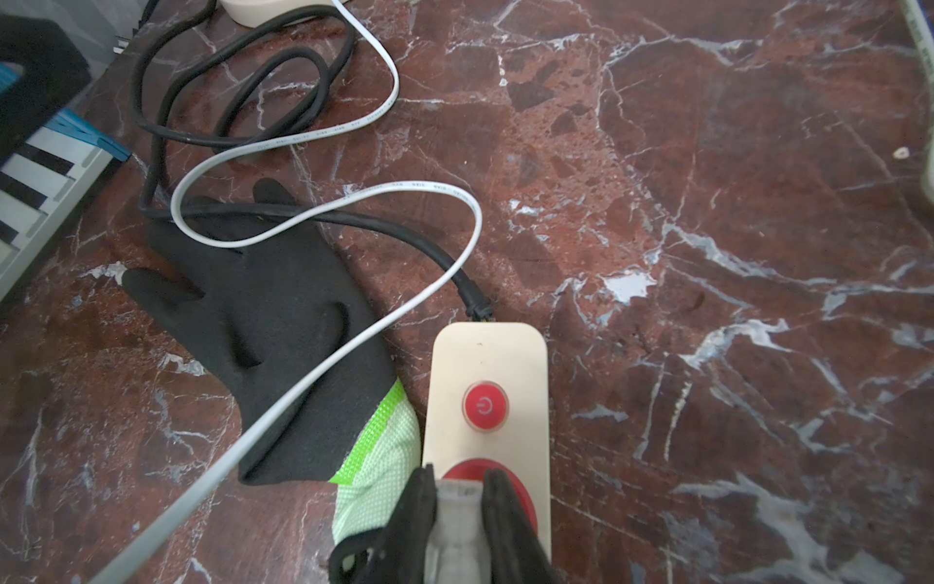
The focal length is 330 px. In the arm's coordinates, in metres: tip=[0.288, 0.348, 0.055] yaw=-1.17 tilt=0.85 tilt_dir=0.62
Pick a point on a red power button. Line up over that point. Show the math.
Red power button: pixel (485, 406)
Spot straight below the gripper: (458, 481)
Error right in the image ≈ 0.005 m
Error up in the image ≈ 0.021 m
Image right, in the arm's axes = (cos(yaw), sin(yaw)) = (cos(-1.17), sin(-1.17)) = (0.390, -0.921)
Image up, in the arm's axes = (-sin(yaw), cos(yaw)) = (0.921, 0.390)
Move = error right × image right + error up × image up = 0.005 × (0.390, -0.921) + 0.021 × (0.921, 0.390) = (0.021, 0.004) m
Goal = tip + move = (0.288, 0.348) + (0.021, 0.004) = (0.309, 0.352) m
Distance to move = √(0.021² + 0.004²) = 0.021 m
Lined up to begin with (within 0.02 m)? 0.021 ≥ 0.02, so no
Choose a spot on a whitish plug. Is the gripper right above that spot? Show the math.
Whitish plug: pixel (455, 526)
Spot straight below the gripper: (458, 481)
Error right in the image ≈ 0.004 m
Error up in the image ≈ -0.006 m
Image right, in the arm's axes = (cos(yaw), sin(yaw)) = (cos(-1.17), sin(-1.17)) = (0.390, -0.921)
Image up, in the arm's axes = (-sin(yaw), cos(yaw)) = (0.921, 0.390)
Move = error right × image right + error up × image up = 0.004 × (0.390, -0.921) + (-0.006) × (0.921, 0.390) = (-0.004, -0.006) m
Goal = tip + move = (0.288, 0.348) + (-0.004, -0.006) = (0.284, 0.342) m
Distance to move = √((-0.004)² + (-0.006)²) = 0.007 m
Lined up (within 0.02 m)? 0.007 < 0.02, so yes
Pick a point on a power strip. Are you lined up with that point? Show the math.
Power strip: pixel (488, 354)
Spot straight below the gripper: (458, 481)
Error right in the image ≈ 0.006 m
Error up in the image ≈ 0.040 m
Image right, in the arm's axes = (cos(yaw), sin(yaw)) = (cos(-1.17), sin(-1.17)) = (0.390, -0.921)
Image up, in the arm's axes = (-sin(yaw), cos(yaw)) = (0.921, 0.390)
Move = error right × image right + error up × image up = 0.006 × (0.390, -0.921) + 0.040 × (0.921, 0.390) = (0.039, 0.010) m
Goal = tip + move = (0.288, 0.348) + (0.039, 0.010) = (0.327, 0.358) m
Distance to move = √(0.039² + 0.010²) = 0.040 m
Lined up (within 0.02 m)? 0.040 ≥ 0.02, so no
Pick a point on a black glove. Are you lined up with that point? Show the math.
Black glove: pixel (263, 303)
Spot straight below the gripper: (458, 481)
Error right in the image ≈ -0.122 m
Error up in the image ≈ 0.073 m
Image right, in the arm's axes = (cos(yaw), sin(yaw)) = (cos(-1.17), sin(-1.17)) = (0.390, -0.921)
Image up, in the arm's axes = (-sin(yaw), cos(yaw)) = (0.921, 0.390)
Move = error right × image right + error up × image up = -0.122 × (0.390, -0.921) + 0.073 × (0.921, 0.390) = (0.020, 0.141) m
Goal = tip + move = (0.288, 0.348) + (0.020, 0.141) = (0.308, 0.489) m
Distance to move = √(0.020² + 0.141²) = 0.142 m
Lined up (within 0.02 m)? 0.142 ≥ 0.02, so no
